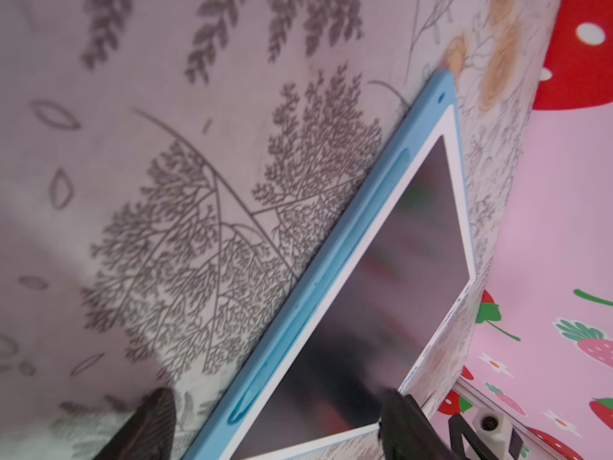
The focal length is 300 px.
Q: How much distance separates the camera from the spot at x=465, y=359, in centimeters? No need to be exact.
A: 71
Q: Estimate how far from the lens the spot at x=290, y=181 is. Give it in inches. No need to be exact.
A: 4
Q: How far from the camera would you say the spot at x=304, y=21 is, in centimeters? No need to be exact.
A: 7
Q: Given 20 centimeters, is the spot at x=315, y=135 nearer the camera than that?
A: Yes.
